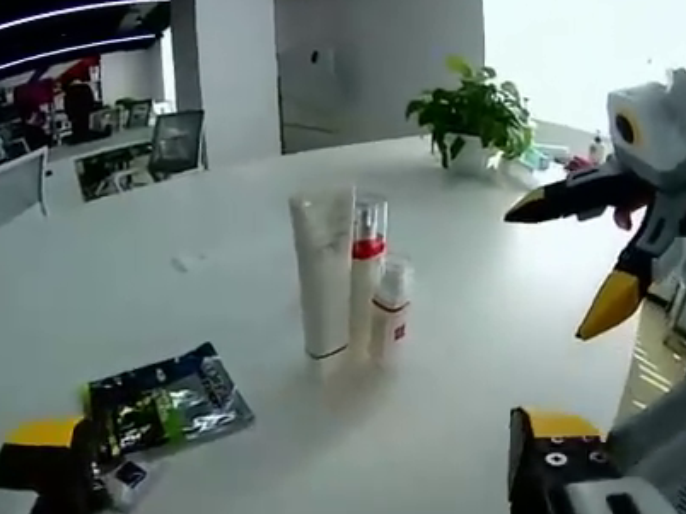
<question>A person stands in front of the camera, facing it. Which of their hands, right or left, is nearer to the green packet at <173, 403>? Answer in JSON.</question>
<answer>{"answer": "right"}</answer>
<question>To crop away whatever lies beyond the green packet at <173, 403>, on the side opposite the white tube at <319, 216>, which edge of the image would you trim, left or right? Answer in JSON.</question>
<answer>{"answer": "left"}</answer>
